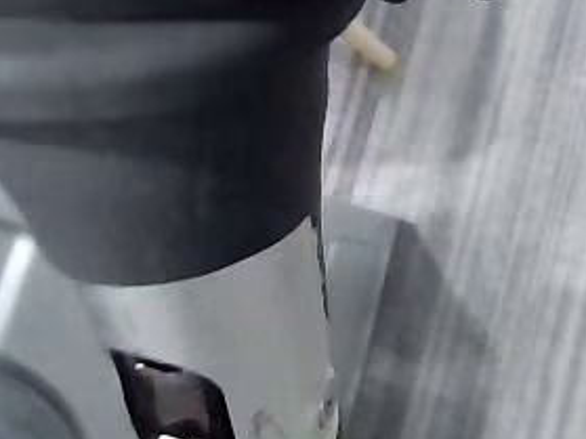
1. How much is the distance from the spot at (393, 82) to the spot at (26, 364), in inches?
About 18.8 in, straight-line.
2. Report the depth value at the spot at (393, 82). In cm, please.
About 71.0 cm from the camera.
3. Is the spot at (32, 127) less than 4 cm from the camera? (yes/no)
no
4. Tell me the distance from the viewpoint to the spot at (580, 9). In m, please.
The spot at (580, 9) sits about 0.591 m away.
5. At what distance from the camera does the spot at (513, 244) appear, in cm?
60.6 cm from the camera.
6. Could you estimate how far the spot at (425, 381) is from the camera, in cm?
Its depth is about 64.4 cm.
